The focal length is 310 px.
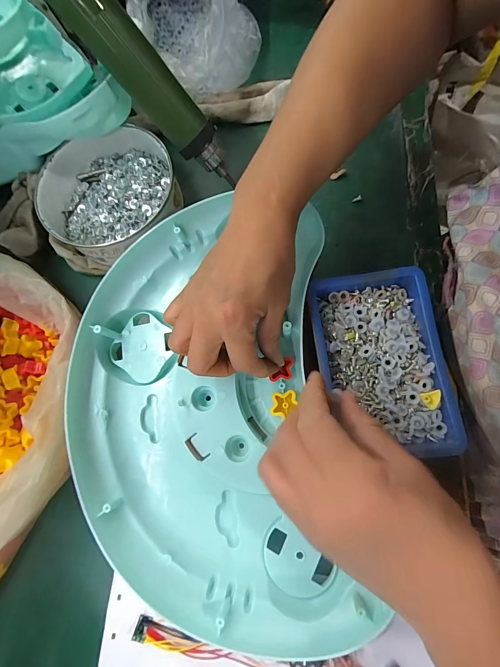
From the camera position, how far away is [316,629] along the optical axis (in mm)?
206

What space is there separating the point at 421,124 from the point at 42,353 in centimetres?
46.4

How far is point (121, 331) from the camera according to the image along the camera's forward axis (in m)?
0.30

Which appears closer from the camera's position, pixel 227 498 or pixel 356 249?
pixel 227 498

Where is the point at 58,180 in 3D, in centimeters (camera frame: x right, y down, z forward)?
(-20.3, -16.3, 33.3)

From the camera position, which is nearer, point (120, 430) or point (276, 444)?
point (276, 444)

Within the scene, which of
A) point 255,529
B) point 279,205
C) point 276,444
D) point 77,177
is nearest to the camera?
point 276,444

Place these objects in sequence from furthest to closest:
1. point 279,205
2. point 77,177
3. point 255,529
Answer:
point 77,177, point 255,529, point 279,205

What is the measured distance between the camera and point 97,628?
32.2cm

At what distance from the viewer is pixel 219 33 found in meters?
0.33

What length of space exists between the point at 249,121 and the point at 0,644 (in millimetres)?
567

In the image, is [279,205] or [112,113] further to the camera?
[112,113]

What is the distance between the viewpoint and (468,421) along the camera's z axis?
0.899 feet

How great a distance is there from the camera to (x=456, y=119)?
1.804 feet

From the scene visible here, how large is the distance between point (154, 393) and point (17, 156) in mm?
279

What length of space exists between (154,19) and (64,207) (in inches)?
11.07

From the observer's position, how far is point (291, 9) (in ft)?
1.29

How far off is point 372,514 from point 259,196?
0.19 metres

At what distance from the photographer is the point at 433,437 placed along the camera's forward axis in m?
0.23

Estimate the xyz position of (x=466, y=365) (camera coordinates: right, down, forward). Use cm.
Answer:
(17.3, 2.5, 25.1)

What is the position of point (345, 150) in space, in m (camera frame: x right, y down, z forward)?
(0.069, -0.133, 0.228)

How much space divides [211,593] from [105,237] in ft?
1.05

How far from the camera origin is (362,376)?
0.809 feet
